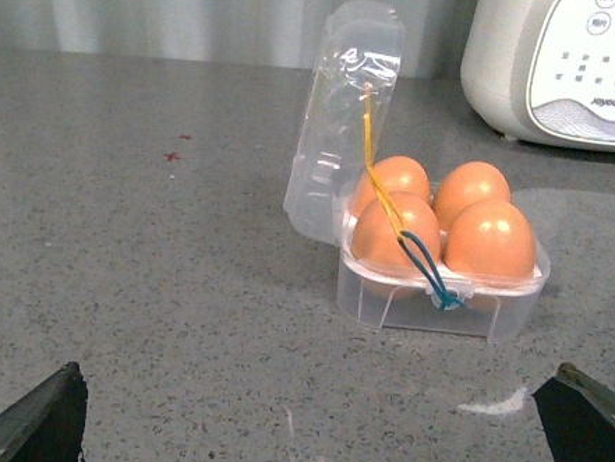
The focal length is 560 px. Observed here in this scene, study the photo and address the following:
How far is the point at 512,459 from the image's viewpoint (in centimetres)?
20.9

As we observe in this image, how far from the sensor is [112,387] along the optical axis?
218 millimetres

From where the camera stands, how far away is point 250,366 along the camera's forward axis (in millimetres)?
238

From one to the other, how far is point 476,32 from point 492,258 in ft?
1.216

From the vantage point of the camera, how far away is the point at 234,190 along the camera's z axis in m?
0.392

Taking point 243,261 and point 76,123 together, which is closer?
point 243,261

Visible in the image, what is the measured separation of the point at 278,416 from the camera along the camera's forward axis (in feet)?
0.704

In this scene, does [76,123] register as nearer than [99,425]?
No

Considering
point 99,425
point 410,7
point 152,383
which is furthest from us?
point 410,7

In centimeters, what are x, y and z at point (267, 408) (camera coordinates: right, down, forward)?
(-1.6, 7.1, 21.8)

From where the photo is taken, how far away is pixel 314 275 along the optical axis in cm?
30.5

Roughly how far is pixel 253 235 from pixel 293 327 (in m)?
0.089

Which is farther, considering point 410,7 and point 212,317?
point 410,7

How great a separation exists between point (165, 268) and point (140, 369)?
0.256 ft

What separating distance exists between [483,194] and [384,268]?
0.075 metres

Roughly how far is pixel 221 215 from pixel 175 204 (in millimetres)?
34

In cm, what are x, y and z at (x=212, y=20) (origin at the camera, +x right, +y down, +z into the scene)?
(-12.1, -26.7, 71.6)

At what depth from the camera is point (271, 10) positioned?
2.333 feet

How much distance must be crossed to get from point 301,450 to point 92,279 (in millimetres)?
147

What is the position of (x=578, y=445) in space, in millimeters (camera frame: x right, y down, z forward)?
(44, 35, 92)

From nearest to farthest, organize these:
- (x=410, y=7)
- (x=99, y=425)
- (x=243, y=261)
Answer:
(x=99, y=425) < (x=243, y=261) < (x=410, y=7)

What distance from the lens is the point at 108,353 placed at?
23.5 cm

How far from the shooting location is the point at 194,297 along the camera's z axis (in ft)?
0.908
